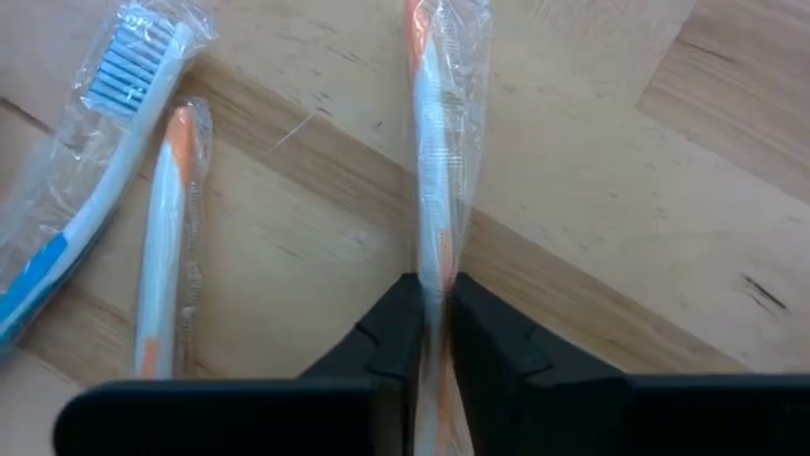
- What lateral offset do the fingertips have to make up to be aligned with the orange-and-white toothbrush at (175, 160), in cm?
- 7.1 centimeters to the left
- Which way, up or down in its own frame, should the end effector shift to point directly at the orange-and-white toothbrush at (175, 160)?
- up
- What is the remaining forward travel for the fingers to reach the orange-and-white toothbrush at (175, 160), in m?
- 0.012 meters
